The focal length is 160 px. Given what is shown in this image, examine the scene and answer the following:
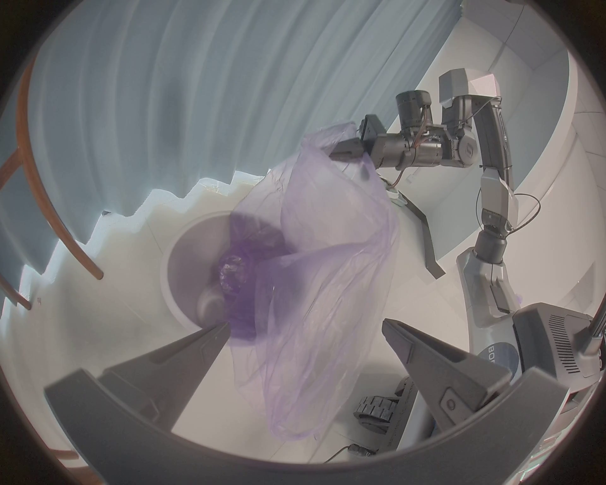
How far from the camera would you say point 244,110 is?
424 millimetres

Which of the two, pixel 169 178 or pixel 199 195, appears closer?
pixel 169 178

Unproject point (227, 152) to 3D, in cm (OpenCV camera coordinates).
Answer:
(-28.2, -33.7, 53.2)

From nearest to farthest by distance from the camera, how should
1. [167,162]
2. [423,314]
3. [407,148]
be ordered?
[407,148] → [167,162] → [423,314]

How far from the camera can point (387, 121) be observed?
1.302 meters

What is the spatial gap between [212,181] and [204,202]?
0.107m

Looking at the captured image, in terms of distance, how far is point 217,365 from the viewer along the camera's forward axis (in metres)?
0.294

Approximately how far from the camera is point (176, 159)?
0.372m

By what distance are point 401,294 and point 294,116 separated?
3.212 ft

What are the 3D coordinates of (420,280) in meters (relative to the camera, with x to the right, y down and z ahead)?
(0.735, 0.235, 0.870)

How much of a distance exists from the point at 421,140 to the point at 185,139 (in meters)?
0.584

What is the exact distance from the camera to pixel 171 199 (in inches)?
19.95

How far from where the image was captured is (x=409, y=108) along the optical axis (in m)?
0.183

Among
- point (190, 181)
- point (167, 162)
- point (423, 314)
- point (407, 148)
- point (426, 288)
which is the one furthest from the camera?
point (426, 288)

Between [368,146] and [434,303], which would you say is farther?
[434,303]

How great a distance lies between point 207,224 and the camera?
24.8 centimetres

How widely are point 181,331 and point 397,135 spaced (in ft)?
1.913

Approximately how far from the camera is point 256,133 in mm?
598

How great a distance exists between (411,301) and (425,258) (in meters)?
0.605

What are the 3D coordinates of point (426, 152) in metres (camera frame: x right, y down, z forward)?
(0.199, -0.144, 0.202)

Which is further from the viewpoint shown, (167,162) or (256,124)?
(256,124)

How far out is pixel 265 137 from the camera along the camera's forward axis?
24.40 inches

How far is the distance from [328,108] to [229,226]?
0.837 m
